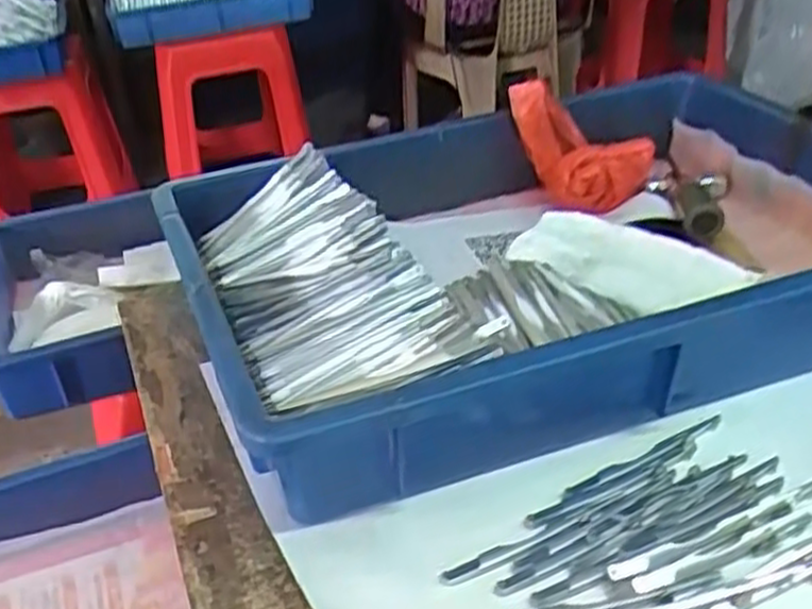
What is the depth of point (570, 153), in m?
0.53
